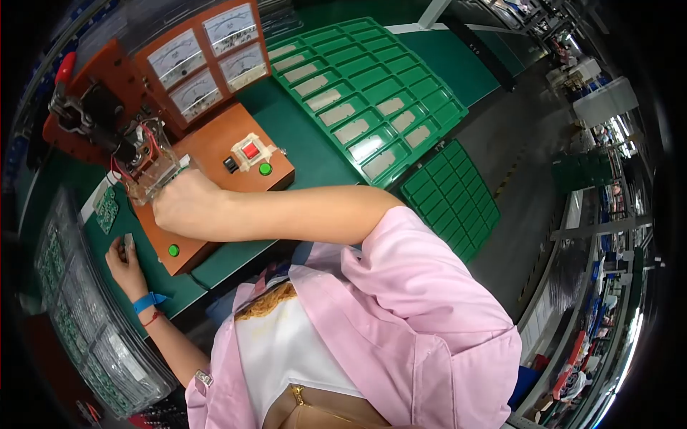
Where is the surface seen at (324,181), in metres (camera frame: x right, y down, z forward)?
(-0.020, -0.047, 0.372)

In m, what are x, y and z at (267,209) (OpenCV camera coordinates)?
(-0.069, 0.000, 0.215)

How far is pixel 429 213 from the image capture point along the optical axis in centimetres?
69.7

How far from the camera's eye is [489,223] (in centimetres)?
75.3

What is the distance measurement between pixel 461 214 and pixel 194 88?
2.808ft

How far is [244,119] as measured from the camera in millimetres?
287

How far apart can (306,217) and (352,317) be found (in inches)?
4.43

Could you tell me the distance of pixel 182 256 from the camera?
0.799 ft

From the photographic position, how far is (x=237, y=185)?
10.76 inches

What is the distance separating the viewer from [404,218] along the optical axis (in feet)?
0.80

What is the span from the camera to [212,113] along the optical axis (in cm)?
26.7

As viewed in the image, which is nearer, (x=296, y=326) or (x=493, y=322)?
(x=493, y=322)

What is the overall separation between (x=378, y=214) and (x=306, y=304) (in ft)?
0.43

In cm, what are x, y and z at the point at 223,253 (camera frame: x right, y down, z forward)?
(-18.2, 7.2, 31.7)

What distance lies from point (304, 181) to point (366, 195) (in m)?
0.14

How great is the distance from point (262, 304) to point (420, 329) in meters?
0.18

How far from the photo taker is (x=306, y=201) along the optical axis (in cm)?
23.1

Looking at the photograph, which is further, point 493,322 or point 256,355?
point 256,355

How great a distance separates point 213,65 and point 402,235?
310 mm

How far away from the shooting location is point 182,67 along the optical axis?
169 mm
